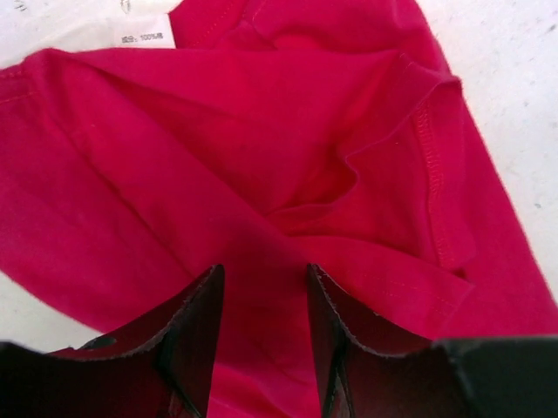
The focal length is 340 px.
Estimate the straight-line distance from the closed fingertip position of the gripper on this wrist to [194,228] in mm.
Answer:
37

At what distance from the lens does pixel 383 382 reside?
0.160 ft

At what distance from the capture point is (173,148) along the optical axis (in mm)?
145

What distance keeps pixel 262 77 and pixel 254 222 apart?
0.065 meters

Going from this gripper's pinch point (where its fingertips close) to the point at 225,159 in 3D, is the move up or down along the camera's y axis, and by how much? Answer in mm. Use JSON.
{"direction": "up", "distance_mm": 48}

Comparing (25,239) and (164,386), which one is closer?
(164,386)

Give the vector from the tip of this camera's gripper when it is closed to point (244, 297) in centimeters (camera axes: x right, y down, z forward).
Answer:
(-1.1, 1.7, 1.4)

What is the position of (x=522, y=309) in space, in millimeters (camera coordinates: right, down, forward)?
(139, 57, 196)

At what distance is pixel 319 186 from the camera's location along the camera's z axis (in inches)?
6.46

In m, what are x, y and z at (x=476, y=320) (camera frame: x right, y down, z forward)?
(0.109, 0.062, 0.192)

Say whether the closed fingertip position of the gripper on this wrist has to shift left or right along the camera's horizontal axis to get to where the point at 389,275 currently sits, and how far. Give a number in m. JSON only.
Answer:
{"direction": "right", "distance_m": 0.060}

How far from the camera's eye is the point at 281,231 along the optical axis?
162 mm

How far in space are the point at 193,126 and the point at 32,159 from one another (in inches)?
2.59

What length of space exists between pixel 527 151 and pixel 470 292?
82 mm

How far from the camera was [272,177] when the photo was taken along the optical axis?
15.7 centimetres

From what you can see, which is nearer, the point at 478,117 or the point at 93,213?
the point at 93,213

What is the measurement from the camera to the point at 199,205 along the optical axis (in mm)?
151

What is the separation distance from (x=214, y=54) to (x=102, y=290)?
0.374 feet

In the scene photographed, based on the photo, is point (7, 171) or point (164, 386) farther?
point (7, 171)

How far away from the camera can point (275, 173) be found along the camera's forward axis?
156 mm

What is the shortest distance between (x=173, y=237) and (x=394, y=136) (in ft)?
0.367

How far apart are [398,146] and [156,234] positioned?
119 millimetres

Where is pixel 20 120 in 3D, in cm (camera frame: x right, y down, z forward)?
(-10.5, -3.6, 13.4)

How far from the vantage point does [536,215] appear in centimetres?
18.9

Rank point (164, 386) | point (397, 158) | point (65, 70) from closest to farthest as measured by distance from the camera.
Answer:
1. point (164, 386)
2. point (65, 70)
3. point (397, 158)

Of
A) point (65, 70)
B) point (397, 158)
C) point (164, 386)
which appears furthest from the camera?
point (397, 158)

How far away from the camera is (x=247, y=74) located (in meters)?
0.150
